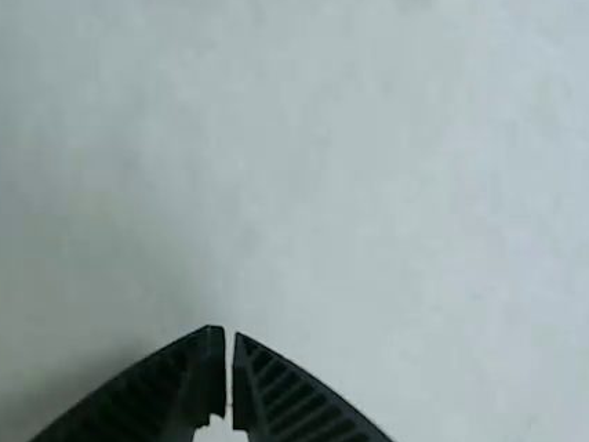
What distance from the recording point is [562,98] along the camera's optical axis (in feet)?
0.527

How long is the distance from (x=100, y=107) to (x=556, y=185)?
0.110 metres

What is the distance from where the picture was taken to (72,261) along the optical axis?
130mm

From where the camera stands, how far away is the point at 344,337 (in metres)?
0.142

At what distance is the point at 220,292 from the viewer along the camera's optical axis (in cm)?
13.7

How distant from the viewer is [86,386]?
128 mm

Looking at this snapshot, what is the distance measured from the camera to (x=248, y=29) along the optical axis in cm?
14.4

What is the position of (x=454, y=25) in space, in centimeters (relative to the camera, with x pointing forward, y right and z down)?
(15.4, 3.8, -4.6)

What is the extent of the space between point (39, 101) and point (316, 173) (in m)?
0.063

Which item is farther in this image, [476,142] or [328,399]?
[476,142]

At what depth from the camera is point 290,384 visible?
11.0 centimetres

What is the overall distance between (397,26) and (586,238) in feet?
0.228

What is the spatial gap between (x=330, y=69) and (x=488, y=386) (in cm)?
8.3

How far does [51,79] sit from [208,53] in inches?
1.36

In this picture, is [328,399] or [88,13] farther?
[88,13]

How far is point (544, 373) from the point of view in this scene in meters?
0.152

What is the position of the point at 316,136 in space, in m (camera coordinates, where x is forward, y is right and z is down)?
(0.145, 0.005, -0.020)

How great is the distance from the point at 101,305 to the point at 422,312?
2.89 inches

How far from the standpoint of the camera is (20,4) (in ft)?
0.438

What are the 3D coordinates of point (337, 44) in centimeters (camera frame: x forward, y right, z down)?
(14.8, 1.0, -4.1)
